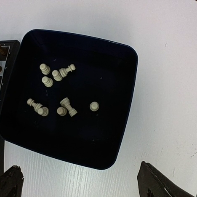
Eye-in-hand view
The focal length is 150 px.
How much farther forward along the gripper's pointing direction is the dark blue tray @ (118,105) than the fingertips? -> The dark blue tray @ (118,105): 15.3 cm.
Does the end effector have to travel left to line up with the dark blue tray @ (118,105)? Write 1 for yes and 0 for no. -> 0
